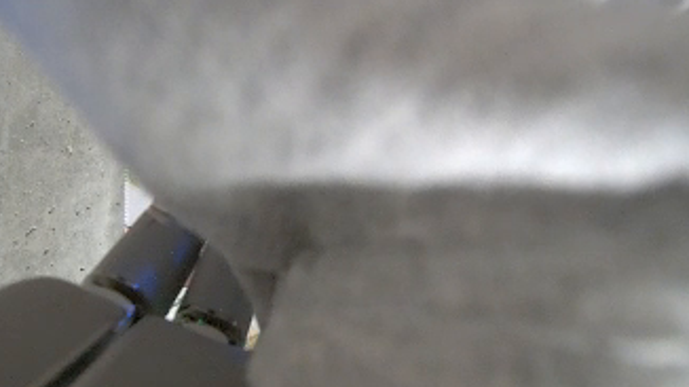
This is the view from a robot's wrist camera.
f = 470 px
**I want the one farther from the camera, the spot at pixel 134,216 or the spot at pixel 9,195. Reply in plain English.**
Of the spot at pixel 134,216 and the spot at pixel 9,195, the camera is farther from the spot at pixel 134,216.

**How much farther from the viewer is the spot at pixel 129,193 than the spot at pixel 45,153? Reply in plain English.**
Relative to the spot at pixel 45,153, the spot at pixel 129,193 is further back by 0.094 meters.

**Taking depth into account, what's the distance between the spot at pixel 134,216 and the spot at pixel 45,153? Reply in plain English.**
The straight-line distance between the spot at pixel 134,216 and the spot at pixel 45,153 is 0.117 meters.

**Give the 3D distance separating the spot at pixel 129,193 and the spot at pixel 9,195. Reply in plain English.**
The actual distance between the spot at pixel 129,193 and the spot at pixel 9,195 is close to 0.137 meters.

